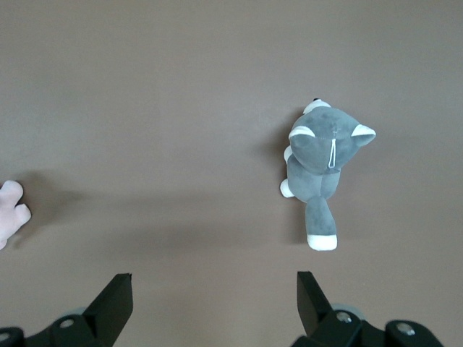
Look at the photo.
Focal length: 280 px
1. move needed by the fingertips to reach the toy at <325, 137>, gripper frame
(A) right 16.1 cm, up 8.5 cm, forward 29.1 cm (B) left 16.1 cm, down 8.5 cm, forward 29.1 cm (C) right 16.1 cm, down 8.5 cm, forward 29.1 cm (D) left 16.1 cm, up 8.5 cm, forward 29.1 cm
A
